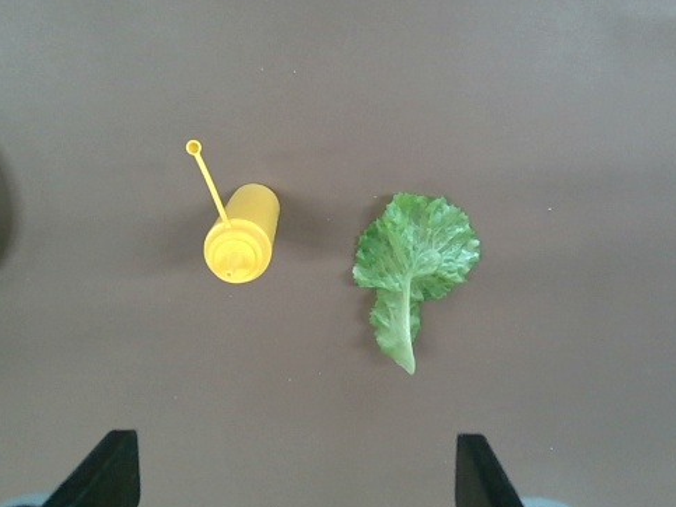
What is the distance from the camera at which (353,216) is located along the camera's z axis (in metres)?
0.521

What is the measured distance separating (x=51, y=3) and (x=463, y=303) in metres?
0.466

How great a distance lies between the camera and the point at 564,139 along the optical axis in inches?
20.06

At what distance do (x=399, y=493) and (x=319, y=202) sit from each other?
353 mm

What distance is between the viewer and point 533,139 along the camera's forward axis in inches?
20.00

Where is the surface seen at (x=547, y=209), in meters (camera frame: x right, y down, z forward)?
(0.206, -0.043, 0.529)

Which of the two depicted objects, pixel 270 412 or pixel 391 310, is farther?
pixel 270 412

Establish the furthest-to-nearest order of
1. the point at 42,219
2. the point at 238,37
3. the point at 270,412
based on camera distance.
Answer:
the point at 270,412 > the point at 42,219 > the point at 238,37

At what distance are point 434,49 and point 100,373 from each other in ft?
1.495

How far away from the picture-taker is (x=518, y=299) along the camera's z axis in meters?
0.557

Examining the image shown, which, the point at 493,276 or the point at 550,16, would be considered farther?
the point at 493,276

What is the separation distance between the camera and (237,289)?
53.6 cm

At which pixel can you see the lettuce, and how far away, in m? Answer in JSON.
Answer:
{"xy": [416, 255], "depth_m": 0.513}

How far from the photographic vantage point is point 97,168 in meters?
0.493

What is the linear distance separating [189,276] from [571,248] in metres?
0.381

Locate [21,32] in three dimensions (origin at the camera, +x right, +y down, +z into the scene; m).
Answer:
(-0.270, -0.188, 0.456)

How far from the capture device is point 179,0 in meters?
0.455

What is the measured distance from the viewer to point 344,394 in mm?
579
